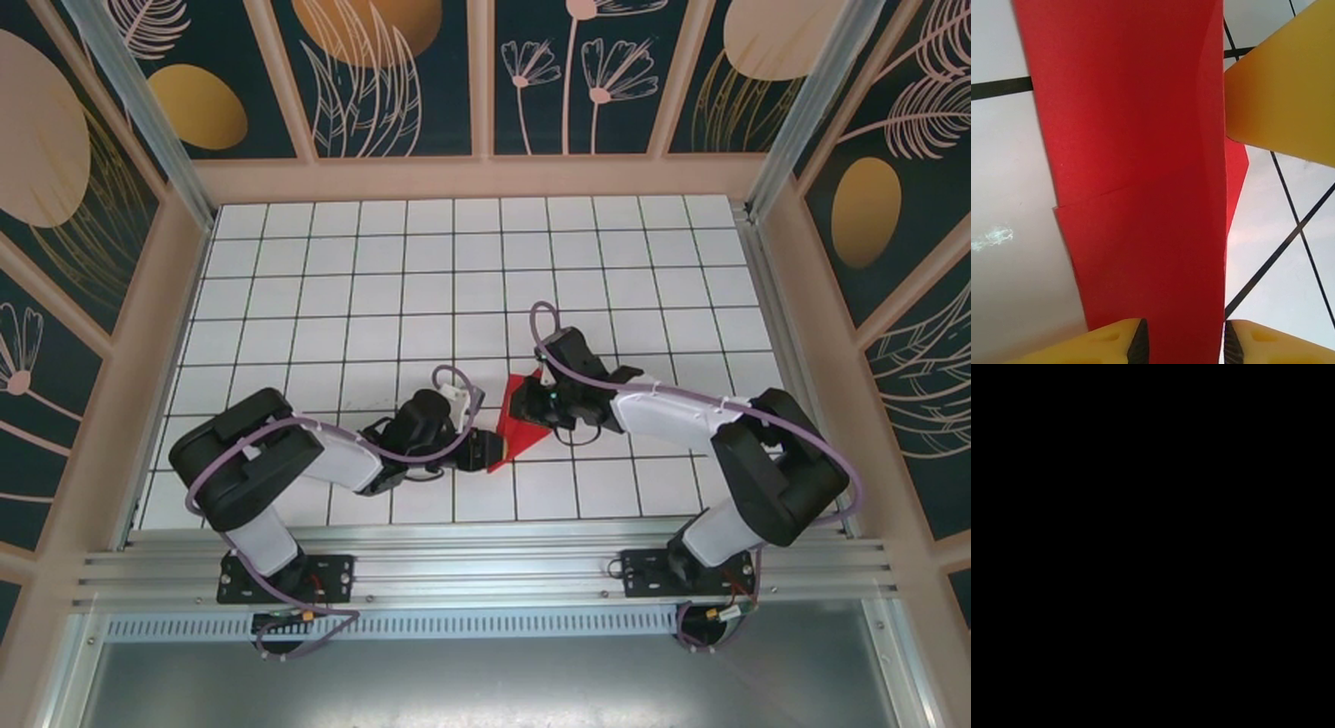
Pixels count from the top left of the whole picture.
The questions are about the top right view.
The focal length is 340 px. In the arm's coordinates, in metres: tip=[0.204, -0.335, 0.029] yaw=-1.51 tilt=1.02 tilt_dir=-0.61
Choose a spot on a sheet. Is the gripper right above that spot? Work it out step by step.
Sheet: at (1132, 130)
Where the gripper would land: (1176, 333)
Offset right in the image ~ -0.013 m
Offset up in the image ~ 0.061 m
Image right, in the arm's axes = (cos(yaw), sin(yaw)) = (cos(-1.51), sin(-1.51)) = (0.061, -0.998)
Image up, in the arm's axes = (-sin(yaw), cos(yaw)) = (0.998, 0.061)
Move = offset right * image right + offset up * image up = -0.013 * (0.061, -0.998) + 0.061 * (0.998, 0.061) = (0.060, 0.017) m
New position = tip + move = (0.204, -0.335) + (0.060, 0.017) = (0.264, -0.318) m
Distance to move = sqrt(0.060**2 + 0.017**2) = 0.062 m
Lined up (within 0.02 m)? 0.062 >= 0.02, so no
